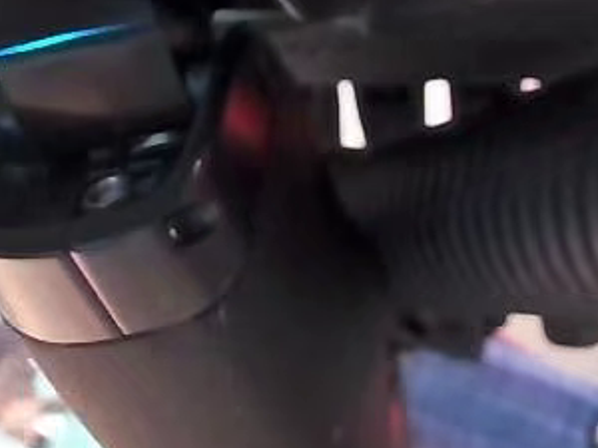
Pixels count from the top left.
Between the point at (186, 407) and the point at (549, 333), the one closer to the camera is the point at (186, 407).
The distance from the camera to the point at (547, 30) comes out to 2.3 inches.
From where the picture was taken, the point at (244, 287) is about 2.4 inches away.
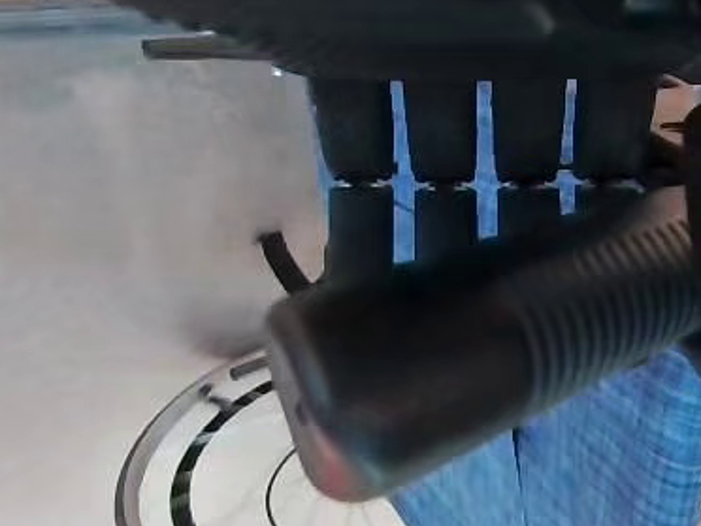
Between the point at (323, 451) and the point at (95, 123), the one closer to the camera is the point at (323, 451).
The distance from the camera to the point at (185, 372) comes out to 34.0 inches.
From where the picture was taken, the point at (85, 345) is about 31.3 inches away.
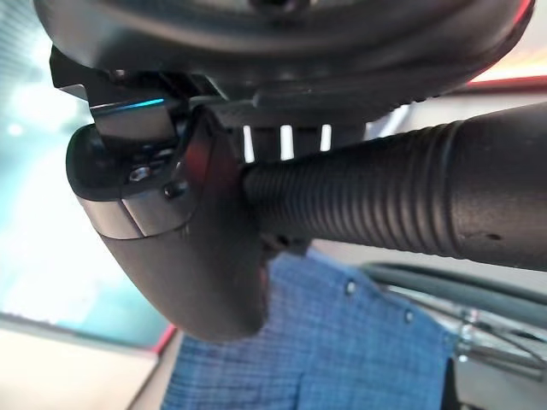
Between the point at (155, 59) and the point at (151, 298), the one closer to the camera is the point at (155, 59).
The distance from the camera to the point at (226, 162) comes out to 2.9 inches.
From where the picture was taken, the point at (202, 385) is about 8.8 inches away.
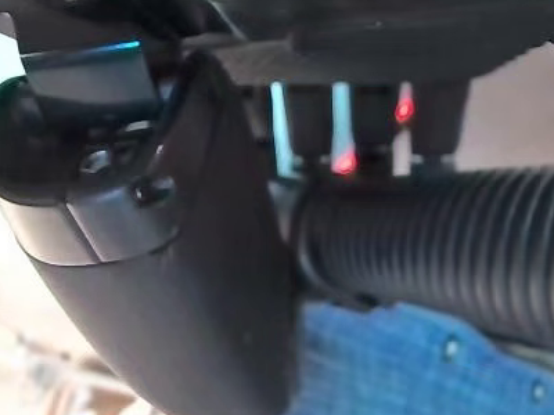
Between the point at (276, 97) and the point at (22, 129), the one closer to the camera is the point at (22, 129).
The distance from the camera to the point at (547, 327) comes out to 2.2 inches.
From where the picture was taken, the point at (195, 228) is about 2.5 inches away.
